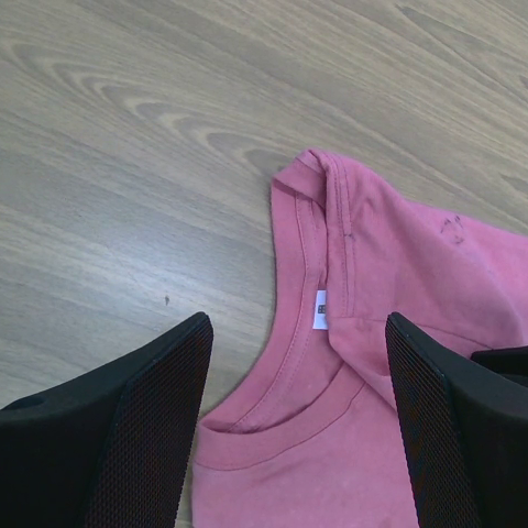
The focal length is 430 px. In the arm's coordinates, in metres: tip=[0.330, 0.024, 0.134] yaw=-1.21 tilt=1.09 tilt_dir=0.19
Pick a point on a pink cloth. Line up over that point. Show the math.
Pink cloth: pixel (300, 450)
Where the gripper would land: (243, 329)
Offset right in the image ~ 0.036 m
Offset up in the image ~ -0.074 m
Image right, in the arm's axes = (cos(yaw), sin(yaw)) = (cos(-1.21), sin(-1.21)) = (0.353, -0.936)
Image up, in the arm's axes = (-sin(yaw), cos(yaw)) = (0.936, 0.353)
Move = offset right * image right + offset up * image up = 0.036 * (0.353, -0.936) + (-0.074) * (0.936, 0.353) = (-0.057, -0.060) m
New position = tip + move = (0.330, 0.024) + (-0.057, -0.060) = (0.273, -0.036) m
Length of the move = sqrt((-0.057)**2 + (-0.060)**2) = 0.083 m
Lined up to begin with (within 0.02 m)? 0.083 >= 0.02, so no
